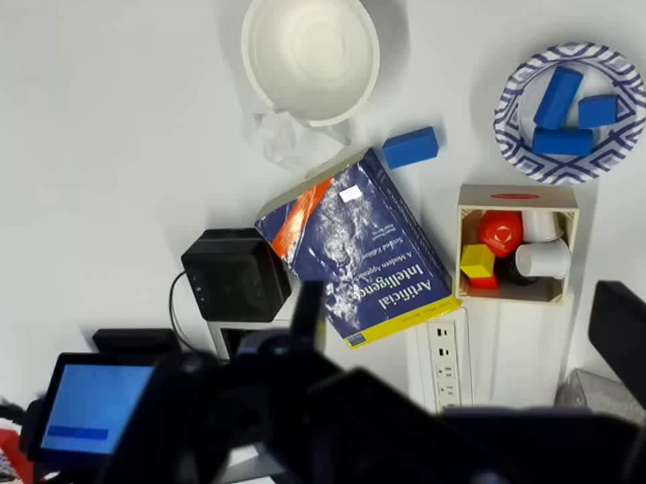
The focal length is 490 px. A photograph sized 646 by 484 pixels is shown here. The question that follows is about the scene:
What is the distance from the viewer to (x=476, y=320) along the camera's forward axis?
710 mm

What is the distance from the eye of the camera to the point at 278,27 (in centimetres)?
56.6

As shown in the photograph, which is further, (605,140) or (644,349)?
(605,140)

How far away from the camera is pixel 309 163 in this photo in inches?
24.36

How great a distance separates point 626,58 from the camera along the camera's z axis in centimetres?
49.7

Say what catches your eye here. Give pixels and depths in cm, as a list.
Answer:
- blue-and-white patterned bowl (509, 128): 54.2 cm
- white bowl (311, 54): 57.9 cm
- thick book (360, 249): 63.6 cm

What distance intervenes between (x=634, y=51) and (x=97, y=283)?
0.835 m

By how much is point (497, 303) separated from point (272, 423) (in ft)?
2.063

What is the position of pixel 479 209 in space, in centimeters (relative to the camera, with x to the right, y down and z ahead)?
(18.3, -3.8, 56.5)

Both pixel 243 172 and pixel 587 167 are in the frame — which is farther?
pixel 243 172

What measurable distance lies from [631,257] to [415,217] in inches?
10.98

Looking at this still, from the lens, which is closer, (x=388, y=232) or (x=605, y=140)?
(x=605, y=140)

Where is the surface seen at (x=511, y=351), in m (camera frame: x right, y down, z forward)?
(0.285, 0.165, 0.723)

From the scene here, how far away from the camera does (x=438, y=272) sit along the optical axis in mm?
641

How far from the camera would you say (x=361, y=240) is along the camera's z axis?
63.0 cm

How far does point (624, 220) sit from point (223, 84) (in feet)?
1.710

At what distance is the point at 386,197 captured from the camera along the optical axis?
60.3 centimetres

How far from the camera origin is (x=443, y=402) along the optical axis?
0.796 metres
